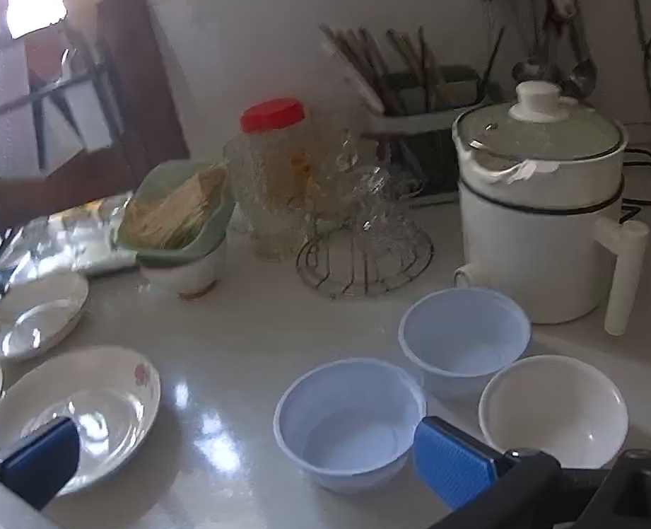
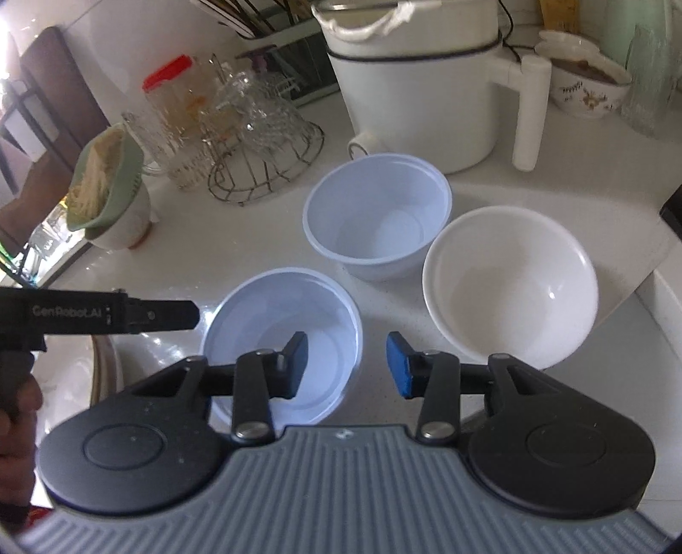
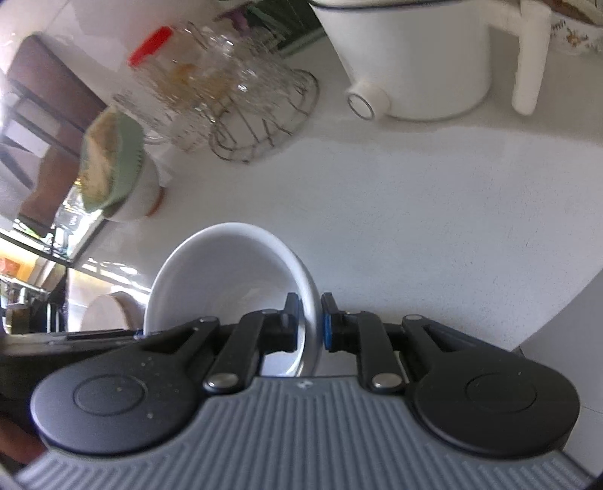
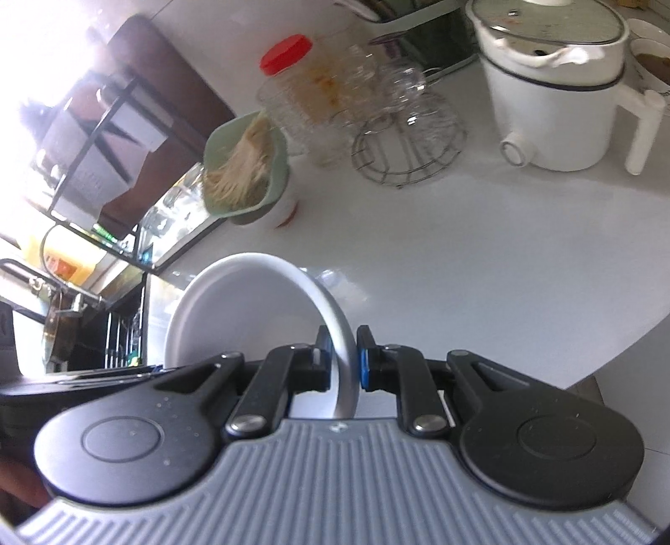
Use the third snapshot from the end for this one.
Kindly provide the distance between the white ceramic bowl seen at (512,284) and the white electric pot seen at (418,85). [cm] About 17.5 cm.
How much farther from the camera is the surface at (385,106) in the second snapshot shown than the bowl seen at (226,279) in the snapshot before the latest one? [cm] 7.5 cm.
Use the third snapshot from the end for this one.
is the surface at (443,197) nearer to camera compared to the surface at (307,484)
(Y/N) N.
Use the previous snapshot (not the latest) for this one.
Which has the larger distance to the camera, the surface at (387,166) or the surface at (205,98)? The surface at (205,98).
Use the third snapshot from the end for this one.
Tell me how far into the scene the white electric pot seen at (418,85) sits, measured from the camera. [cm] About 22.0 cm.
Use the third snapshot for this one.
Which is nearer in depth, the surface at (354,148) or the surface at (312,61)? The surface at (354,148).
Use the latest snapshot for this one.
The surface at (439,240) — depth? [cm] About 33.6 cm.
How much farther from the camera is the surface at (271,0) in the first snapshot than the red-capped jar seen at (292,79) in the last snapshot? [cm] 27.7 cm.
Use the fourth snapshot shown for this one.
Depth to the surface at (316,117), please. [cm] About 42.2 cm.
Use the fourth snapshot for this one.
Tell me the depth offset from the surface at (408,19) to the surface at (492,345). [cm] About -8.4 cm.
